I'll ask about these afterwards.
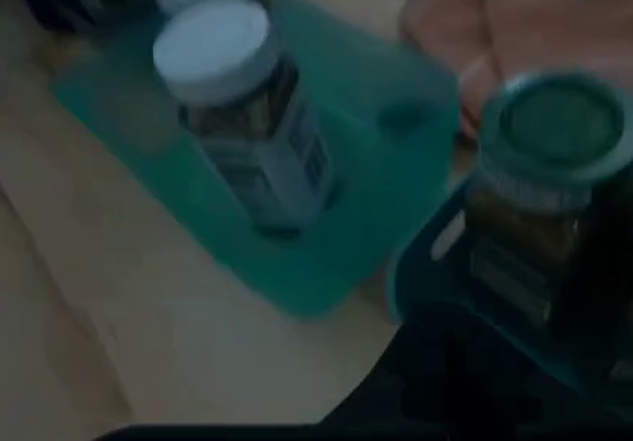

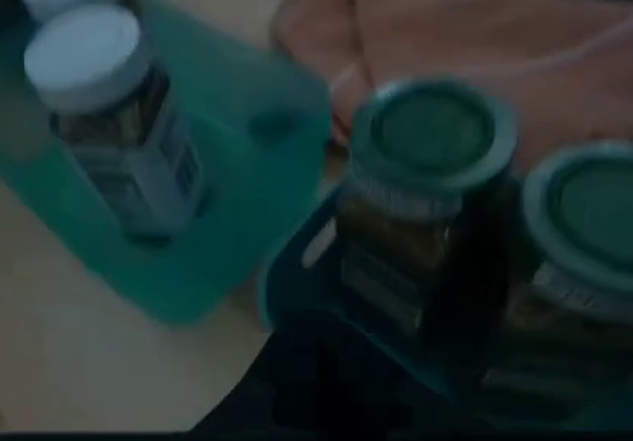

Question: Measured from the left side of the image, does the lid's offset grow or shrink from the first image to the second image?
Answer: Shrink.

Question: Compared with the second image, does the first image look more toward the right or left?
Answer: Left.

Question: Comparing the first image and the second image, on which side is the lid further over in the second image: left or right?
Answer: Left.

